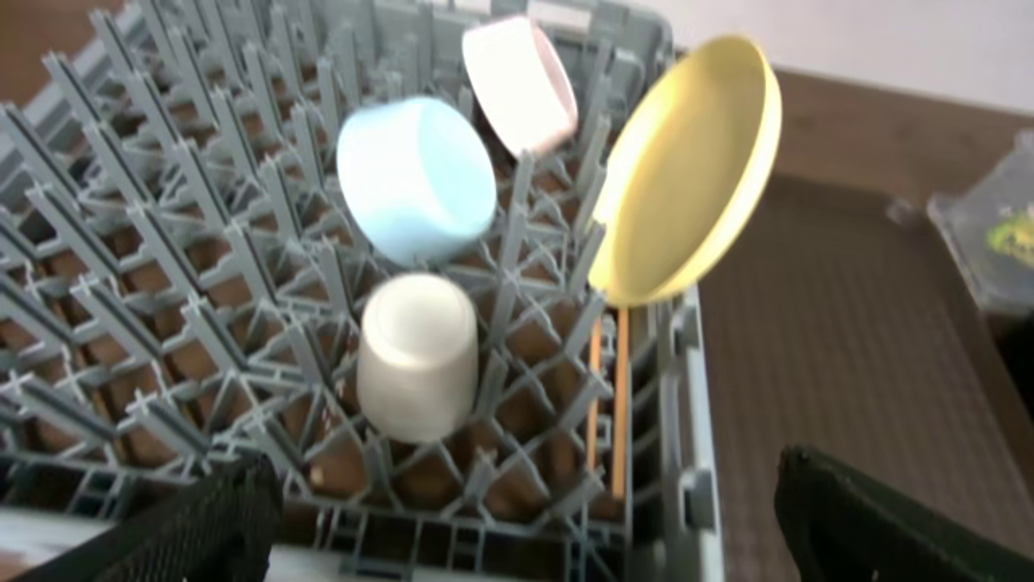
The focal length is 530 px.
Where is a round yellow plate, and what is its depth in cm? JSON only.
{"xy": [690, 160], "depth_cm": 36.2}
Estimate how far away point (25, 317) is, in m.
0.305
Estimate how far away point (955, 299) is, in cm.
48.4
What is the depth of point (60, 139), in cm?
41.2
